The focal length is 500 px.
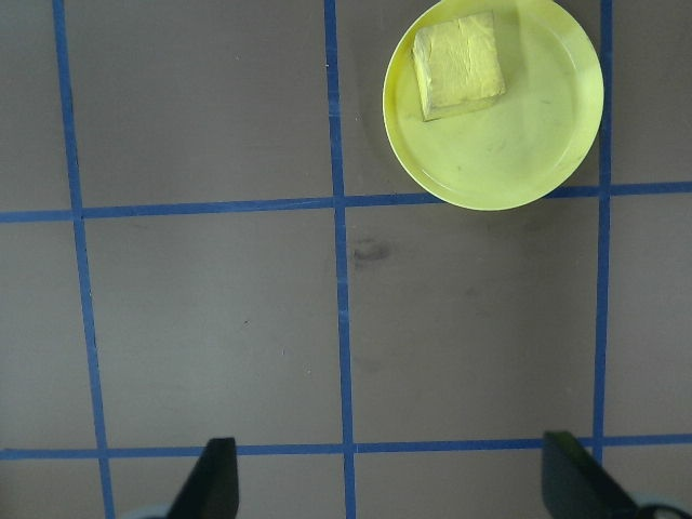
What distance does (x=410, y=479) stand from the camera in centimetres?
48.7

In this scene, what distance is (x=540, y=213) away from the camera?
448 millimetres

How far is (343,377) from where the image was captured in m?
0.475

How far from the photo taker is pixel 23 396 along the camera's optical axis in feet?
1.609

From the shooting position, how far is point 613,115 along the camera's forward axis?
43.4cm

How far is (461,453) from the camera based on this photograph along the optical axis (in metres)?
0.481

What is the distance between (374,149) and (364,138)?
0.51 inches

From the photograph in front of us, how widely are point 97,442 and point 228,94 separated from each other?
1.185ft

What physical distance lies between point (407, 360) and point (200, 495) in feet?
1.212

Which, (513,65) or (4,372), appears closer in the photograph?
(513,65)

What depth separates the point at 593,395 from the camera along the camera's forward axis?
468mm

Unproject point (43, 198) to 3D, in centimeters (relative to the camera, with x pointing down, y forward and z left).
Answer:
(-5.6, 46.2, 28.4)

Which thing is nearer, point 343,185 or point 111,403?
point 343,185

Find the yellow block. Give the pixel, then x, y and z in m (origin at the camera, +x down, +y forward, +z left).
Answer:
(462, 64), at (-0.164, 0.421, -0.094)

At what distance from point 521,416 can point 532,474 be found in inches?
2.35

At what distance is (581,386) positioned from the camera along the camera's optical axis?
46.8cm

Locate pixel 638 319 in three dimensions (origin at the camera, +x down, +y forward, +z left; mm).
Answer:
(56, 457, -264)

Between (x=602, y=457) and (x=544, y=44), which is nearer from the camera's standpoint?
(x=544, y=44)
